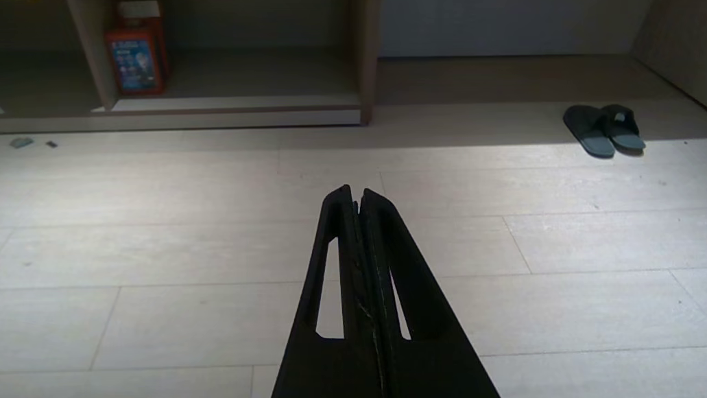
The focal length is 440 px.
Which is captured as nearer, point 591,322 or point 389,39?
point 591,322

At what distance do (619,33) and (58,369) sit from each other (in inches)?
87.24

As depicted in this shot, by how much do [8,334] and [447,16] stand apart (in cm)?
173.5

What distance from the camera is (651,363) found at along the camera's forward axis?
845 mm

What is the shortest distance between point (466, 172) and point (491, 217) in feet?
0.636

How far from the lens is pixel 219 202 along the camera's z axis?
113.5cm

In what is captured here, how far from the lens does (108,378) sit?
74.9 cm

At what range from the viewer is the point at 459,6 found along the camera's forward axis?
1772 millimetres

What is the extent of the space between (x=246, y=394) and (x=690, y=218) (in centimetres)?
116.6

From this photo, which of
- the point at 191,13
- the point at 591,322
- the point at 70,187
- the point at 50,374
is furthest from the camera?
the point at 191,13

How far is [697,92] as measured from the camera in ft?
5.375

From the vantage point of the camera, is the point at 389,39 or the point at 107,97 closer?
the point at 107,97

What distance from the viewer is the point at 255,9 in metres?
1.662

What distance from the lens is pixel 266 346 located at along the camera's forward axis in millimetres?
822

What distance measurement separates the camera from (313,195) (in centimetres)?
116.7

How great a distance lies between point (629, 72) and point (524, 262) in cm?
124.6

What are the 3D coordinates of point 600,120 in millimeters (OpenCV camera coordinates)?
(776, -246, 1455)

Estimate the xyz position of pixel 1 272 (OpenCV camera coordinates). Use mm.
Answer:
(-777, 161, 914)

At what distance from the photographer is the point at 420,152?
4.440 ft

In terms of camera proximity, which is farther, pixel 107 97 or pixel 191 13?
pixel 191 13

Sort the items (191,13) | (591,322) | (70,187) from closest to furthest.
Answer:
(591,322) → (70,187) → (191,13)

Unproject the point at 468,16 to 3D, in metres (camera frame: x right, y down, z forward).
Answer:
(0.449, -0.713, 1.798)

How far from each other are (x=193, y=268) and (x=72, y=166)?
583mm
